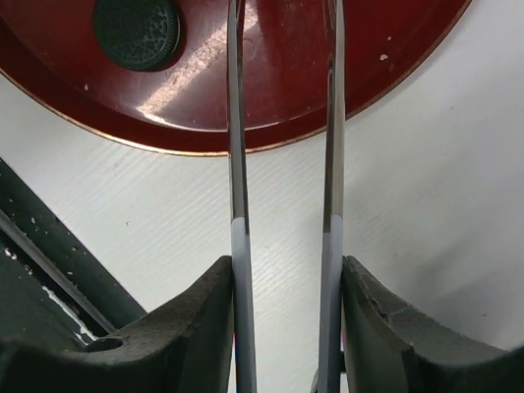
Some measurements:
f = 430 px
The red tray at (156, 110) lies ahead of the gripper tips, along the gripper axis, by 11.7 centimetres.
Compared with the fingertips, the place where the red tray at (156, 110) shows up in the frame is higher.
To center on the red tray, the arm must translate left.
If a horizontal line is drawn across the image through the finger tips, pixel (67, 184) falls above it.
